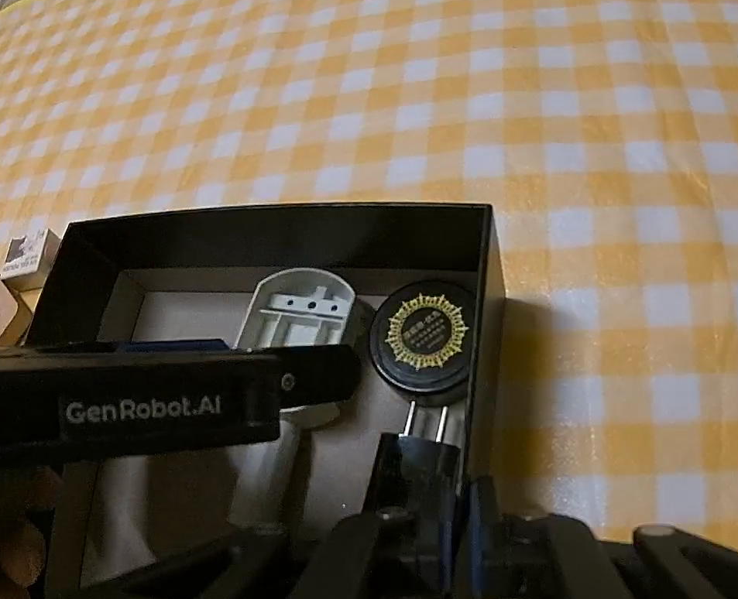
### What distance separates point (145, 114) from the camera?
39.9 centimeters

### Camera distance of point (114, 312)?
29.5 centimeters

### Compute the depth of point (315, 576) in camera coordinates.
7.3 centimeters

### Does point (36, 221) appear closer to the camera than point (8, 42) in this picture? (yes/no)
Yes

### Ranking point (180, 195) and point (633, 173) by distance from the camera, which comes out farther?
Point (180, 195)

